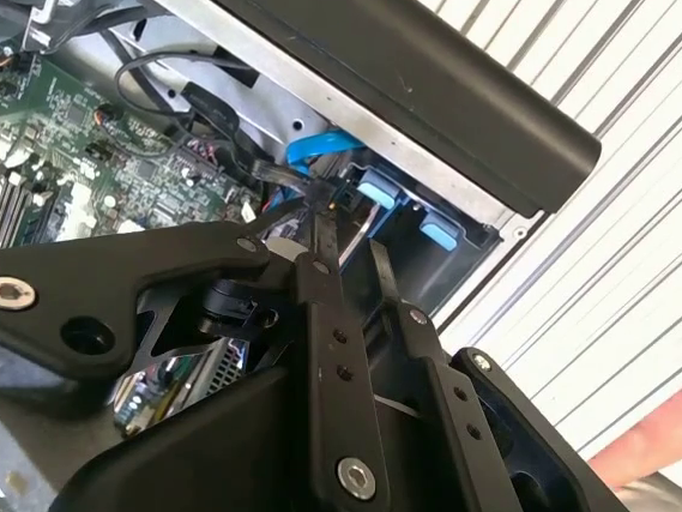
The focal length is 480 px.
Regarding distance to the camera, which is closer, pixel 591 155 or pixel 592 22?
pixel 591 155

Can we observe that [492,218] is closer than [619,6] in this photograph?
Yes

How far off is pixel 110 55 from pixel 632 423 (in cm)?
51.1

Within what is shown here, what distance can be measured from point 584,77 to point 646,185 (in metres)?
0.09

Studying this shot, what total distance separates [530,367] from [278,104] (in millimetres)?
299

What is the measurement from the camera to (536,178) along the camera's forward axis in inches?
7.06

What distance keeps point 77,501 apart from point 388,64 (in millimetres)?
156

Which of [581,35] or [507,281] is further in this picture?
[507,281]

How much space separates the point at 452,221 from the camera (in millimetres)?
205

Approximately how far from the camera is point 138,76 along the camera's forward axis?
0.33 metres

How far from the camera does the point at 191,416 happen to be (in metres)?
0.07

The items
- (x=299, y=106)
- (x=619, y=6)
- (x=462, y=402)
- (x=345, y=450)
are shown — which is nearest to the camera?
(x=345, y=450)

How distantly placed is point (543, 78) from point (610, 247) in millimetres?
133

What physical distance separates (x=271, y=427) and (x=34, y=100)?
0.36 m

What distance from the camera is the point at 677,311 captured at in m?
0.36

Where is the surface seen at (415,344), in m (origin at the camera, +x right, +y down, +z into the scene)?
(0.018, 0.022, 0.116)

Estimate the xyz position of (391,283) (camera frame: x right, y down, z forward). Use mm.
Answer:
(15, 8, 145)

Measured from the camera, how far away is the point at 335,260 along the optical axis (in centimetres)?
13.2

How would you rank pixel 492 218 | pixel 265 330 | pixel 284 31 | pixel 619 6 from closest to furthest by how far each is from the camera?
pixel 265 330, pixel 284 31, pixel 492 218, pixel 619 6

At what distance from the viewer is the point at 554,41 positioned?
0.980 feet

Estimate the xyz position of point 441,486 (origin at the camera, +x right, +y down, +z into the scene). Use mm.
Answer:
(16, 38, 77)

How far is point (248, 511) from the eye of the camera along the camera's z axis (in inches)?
2.41

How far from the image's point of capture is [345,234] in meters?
0.22
